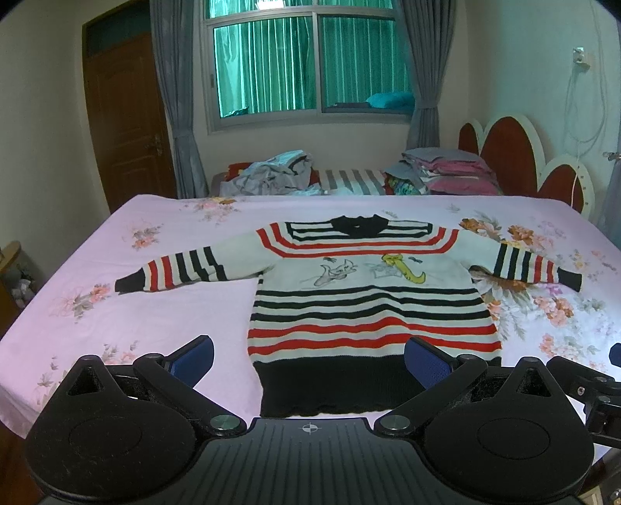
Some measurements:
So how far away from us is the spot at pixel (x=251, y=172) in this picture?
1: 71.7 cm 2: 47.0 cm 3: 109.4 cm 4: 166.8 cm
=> 4
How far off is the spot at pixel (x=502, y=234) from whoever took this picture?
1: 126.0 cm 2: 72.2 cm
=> 2
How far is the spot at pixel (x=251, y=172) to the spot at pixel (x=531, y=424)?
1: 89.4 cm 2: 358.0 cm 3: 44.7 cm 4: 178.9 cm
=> 4
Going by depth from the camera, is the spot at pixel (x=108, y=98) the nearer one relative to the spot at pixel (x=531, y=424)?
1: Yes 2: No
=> 2
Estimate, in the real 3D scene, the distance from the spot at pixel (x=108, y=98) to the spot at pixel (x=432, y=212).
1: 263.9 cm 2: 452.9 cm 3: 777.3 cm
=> 1
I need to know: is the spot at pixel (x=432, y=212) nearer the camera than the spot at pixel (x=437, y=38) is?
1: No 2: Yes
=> 2
